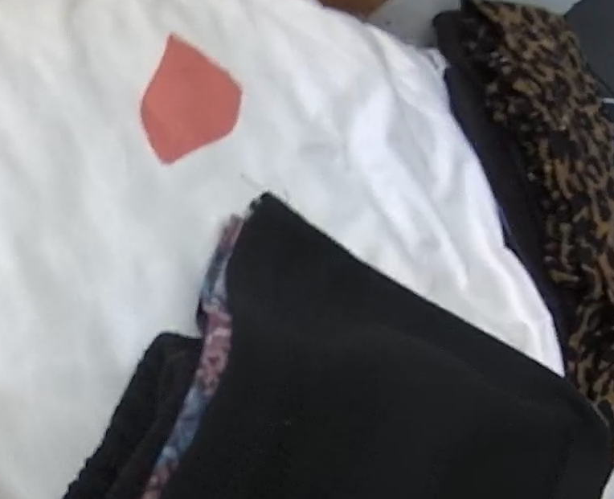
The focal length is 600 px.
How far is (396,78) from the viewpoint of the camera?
1.327ft

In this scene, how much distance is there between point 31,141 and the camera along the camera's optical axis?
0.723 ft

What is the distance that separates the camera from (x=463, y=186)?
0.386 m

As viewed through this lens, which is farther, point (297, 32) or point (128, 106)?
point (297, 32)

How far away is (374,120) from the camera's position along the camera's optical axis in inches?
13.72

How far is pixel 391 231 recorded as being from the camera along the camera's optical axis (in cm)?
32.8

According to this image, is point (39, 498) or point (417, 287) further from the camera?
point (417, 287)

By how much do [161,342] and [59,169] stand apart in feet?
0.285

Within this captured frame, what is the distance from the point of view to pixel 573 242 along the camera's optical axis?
0.355 m

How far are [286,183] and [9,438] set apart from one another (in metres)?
0.183

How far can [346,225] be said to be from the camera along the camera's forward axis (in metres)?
0.308

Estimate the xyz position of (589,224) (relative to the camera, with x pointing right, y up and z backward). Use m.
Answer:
(0.183, 0.024, -0.351)

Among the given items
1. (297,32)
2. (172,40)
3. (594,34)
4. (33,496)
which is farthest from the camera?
(594,34)

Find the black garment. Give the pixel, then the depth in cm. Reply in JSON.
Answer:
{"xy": [355, 389], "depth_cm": 18.2}

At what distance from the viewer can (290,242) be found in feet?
0.740

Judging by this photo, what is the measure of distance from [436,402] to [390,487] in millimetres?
38

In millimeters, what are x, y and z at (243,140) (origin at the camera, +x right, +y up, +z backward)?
(-30, 55, -293)

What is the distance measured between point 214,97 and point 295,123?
0.049 metres
